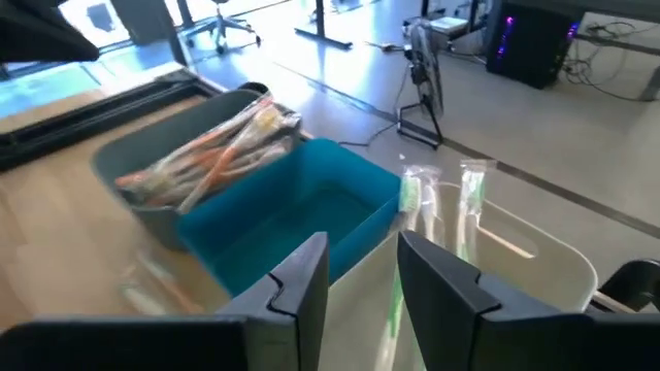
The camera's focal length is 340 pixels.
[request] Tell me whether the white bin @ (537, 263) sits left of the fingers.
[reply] no
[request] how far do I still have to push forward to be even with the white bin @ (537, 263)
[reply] 126 millimeters
